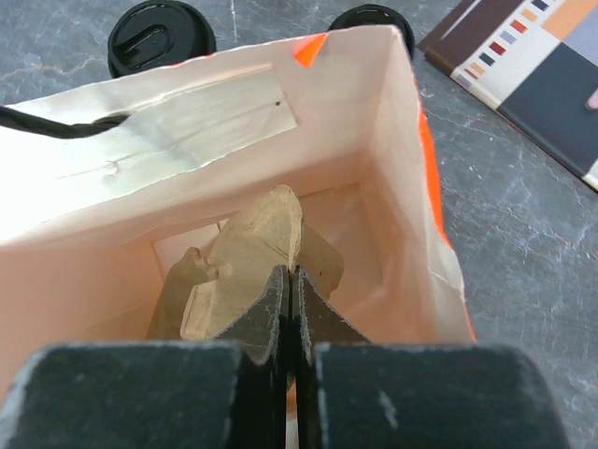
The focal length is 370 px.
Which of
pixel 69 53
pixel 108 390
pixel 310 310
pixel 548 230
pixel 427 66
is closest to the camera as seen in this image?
pixel 108 390

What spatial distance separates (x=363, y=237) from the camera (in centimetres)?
31.6

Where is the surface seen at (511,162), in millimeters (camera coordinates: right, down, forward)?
(193, -57, 327)

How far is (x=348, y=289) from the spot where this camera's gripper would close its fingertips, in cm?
17.7

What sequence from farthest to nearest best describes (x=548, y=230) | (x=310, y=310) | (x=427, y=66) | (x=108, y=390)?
(x=427, y=66) → (x=548, y=230) → (x=310, y=310) → (x=108, y=390)

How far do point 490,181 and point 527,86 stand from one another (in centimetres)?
9.4

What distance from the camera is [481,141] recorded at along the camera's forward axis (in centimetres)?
33.3

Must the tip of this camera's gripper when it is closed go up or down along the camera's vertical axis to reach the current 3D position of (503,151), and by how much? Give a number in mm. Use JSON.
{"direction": "up", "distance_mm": 88}

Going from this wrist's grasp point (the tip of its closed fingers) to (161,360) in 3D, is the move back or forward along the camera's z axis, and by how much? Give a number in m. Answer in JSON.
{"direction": "back", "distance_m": 0.116}

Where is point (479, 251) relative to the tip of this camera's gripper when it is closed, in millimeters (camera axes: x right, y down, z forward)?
(164, 2, 173)

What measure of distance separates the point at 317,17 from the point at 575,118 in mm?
261

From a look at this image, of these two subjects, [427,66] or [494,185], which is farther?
[427,66]

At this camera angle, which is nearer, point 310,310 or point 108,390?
point 108,390

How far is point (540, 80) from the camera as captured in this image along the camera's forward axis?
1.079 ft

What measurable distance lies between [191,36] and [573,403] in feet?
1.386

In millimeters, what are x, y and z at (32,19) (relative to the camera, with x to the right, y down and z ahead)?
(-318, -247, 435)

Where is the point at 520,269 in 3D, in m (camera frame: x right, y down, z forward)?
(0.194, 0.039, 0.314)

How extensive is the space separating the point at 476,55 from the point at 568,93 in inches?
3.42

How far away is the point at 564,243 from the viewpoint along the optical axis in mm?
311

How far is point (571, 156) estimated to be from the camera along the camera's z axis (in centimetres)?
31.4

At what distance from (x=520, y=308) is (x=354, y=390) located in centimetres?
34.1

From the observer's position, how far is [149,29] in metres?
0.286

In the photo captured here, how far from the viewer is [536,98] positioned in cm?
32.6

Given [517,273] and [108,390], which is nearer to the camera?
[108,390]

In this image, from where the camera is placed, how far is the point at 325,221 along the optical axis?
0.320 metres

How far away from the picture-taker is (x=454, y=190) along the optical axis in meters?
0.332

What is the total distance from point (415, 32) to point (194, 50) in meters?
0.217
